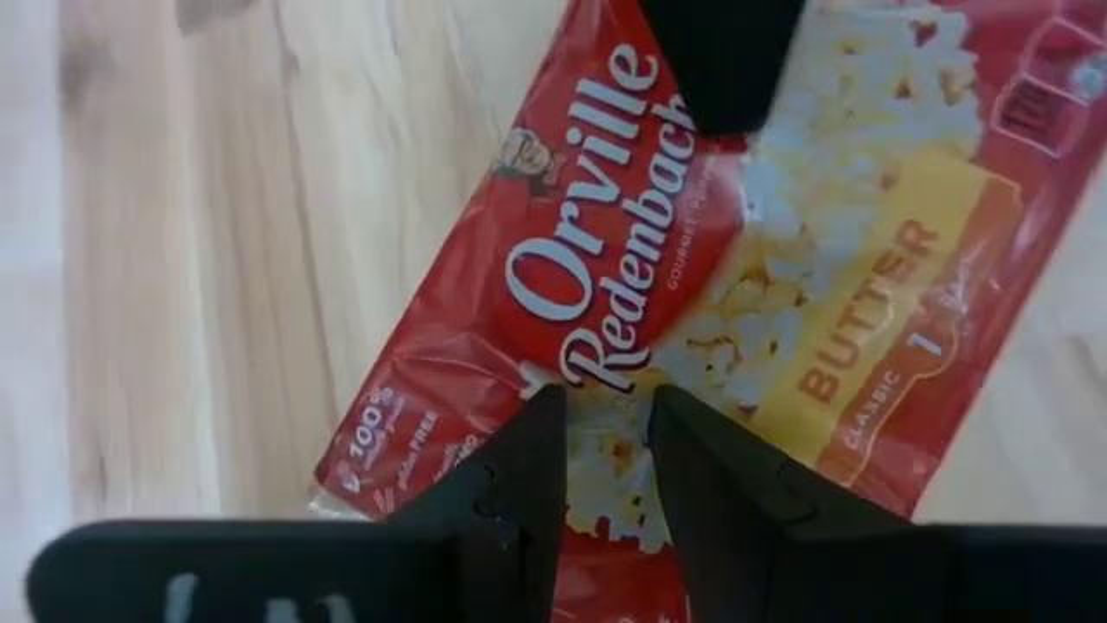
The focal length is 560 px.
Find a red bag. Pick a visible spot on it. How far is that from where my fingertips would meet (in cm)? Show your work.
Where the fingertips would meet: at (613, 412), depth ≈ 10.9 cm
Red bag: at (789, 269), depth ≈ 9.4 cm
Ahead = object depth − fingertip depth = 9.4 − 10.9 = -1.5 cm
Right of the fingertips ≈ 2.9 cm
Down from the fingertips ≈ -2.7 cm
Total distance = √(ahead² + right² + down²) = √((-1.5)² + 2.9² + (-2.7)²) = 4.2 cm
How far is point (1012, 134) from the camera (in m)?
0.09
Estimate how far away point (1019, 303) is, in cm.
8.9
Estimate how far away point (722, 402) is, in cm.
9.6
